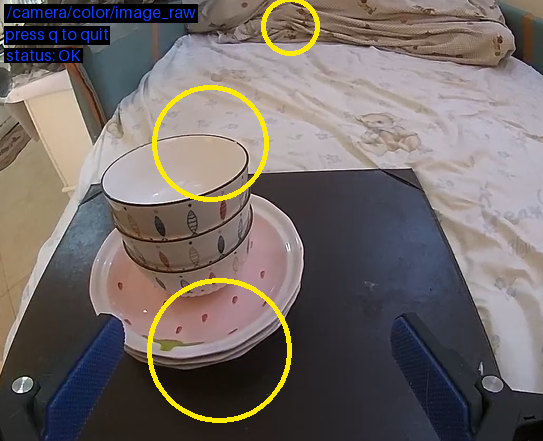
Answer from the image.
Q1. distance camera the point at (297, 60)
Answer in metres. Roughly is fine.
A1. The point at (297, 60) sits about 0.81 metres away.

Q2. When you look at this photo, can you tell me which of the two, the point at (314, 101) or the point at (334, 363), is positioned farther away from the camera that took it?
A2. The point at (314, 101) lies farther out.

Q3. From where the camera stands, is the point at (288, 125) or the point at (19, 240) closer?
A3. The point at (288, 125) is nearer the lens.

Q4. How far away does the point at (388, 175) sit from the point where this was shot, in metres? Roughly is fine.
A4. Its depth is about 0.44 metres.

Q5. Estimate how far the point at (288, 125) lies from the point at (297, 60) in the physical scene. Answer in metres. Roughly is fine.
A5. Close to 0.37 metres.

